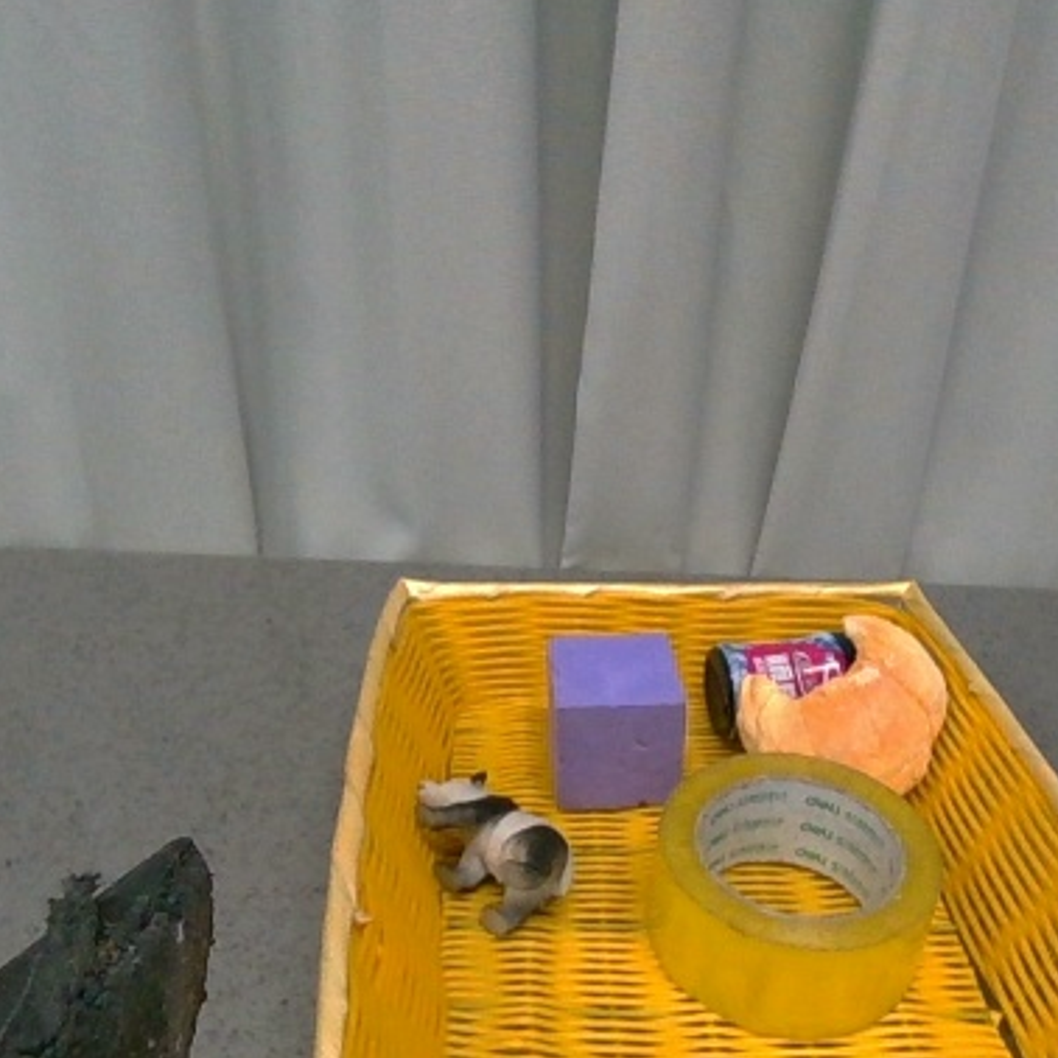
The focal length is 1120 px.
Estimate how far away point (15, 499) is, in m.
0.704
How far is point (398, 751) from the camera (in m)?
0.485
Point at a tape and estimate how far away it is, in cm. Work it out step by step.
Location: (793, 975)
Edge pixels: (658, 865), (928, 929)
Span in the image = sqrt((928 - 658)^2 + (929 - 865)^2) = 277 px
True span ≈ 10.0 cm
Depth = focal length * true span / span in the image = 1120 * 10.0 / 277 = 40.4 cm
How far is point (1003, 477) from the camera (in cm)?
70.2
